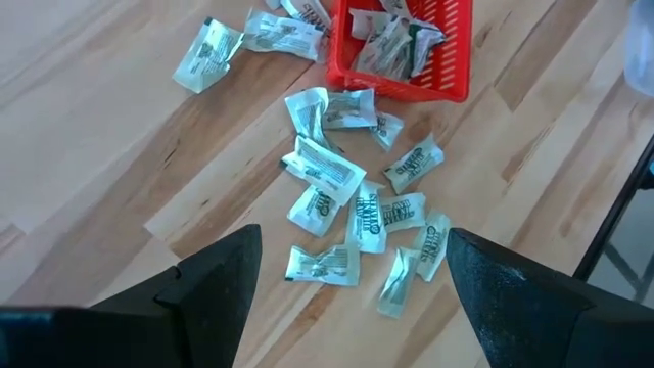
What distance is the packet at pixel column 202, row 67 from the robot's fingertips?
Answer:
19.9cm
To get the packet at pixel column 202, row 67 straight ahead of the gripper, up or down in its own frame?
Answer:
up
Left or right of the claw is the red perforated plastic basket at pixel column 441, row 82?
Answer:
right
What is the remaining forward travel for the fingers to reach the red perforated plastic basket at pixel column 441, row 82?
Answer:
19.9cm
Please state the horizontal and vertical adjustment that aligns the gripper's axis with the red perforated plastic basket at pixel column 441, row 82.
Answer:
8.5cm to the right, 4.3cm up
